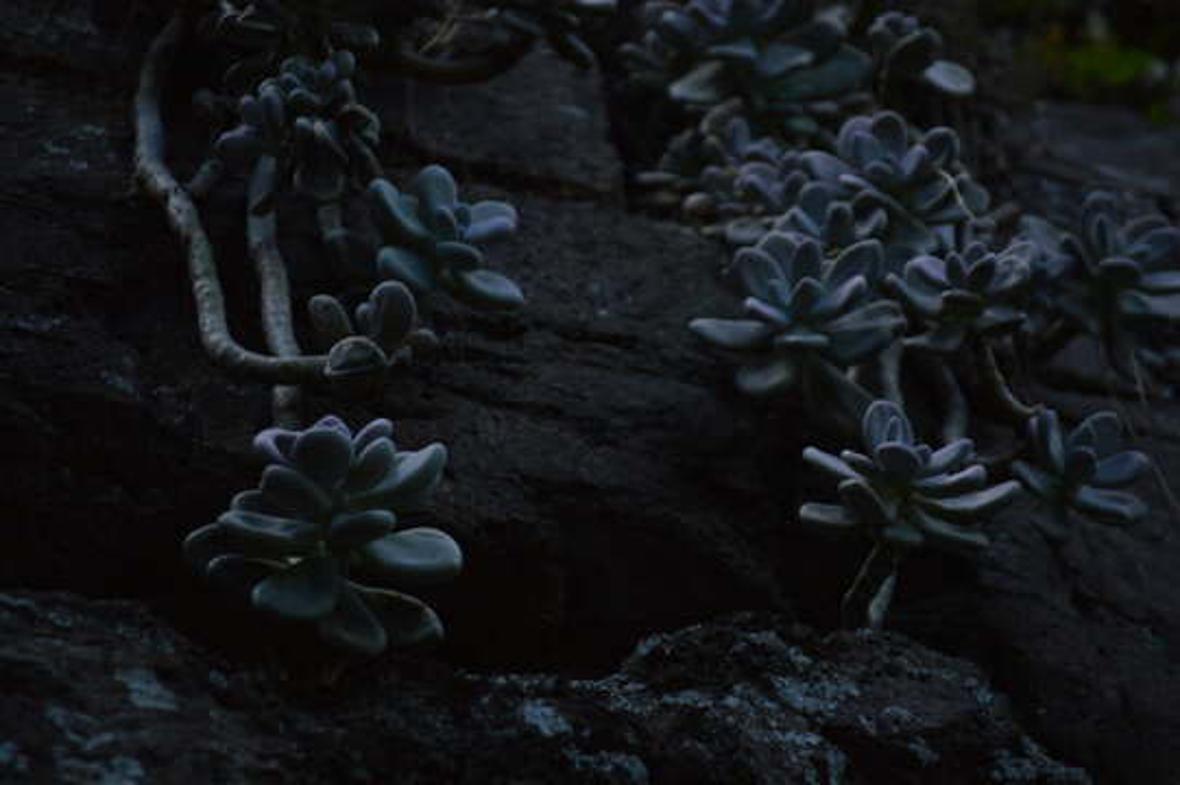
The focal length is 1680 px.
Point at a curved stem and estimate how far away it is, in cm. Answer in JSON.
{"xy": [193, 227], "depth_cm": 65.8}
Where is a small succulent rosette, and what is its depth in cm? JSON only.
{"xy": [334, 537], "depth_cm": 54.6}
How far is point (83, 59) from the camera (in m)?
0.74
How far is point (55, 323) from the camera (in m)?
0.64
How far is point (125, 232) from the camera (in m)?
0.67
